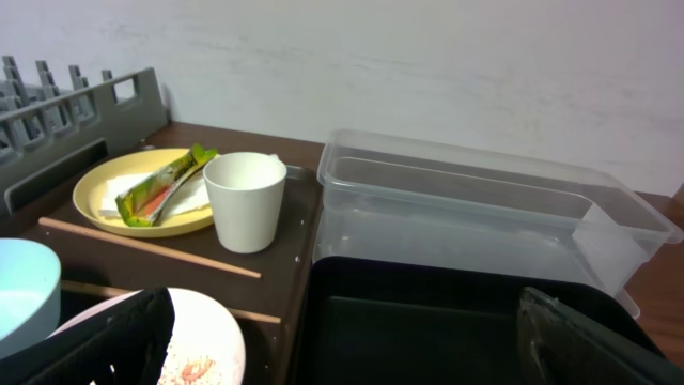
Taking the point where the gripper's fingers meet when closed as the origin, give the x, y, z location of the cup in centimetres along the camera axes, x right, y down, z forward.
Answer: [-9.9, -5.2, 26.5]
